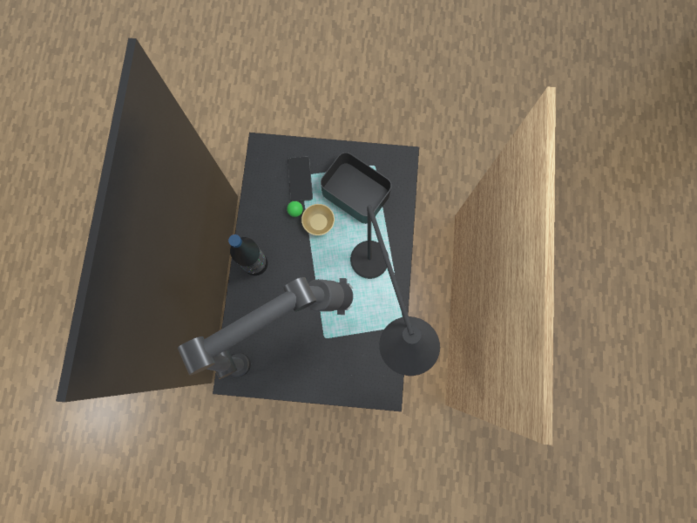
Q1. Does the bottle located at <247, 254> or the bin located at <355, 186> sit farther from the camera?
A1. the bin

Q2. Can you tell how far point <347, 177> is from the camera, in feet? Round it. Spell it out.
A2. five feet

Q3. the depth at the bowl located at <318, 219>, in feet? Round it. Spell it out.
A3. five feet

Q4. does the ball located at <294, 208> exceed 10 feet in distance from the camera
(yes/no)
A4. no

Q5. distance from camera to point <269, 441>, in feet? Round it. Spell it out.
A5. seven feet

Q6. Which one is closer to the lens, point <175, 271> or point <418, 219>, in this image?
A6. point <175, 271>

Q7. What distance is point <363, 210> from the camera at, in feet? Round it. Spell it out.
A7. five feet

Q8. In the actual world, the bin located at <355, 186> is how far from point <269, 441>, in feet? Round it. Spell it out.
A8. four feet

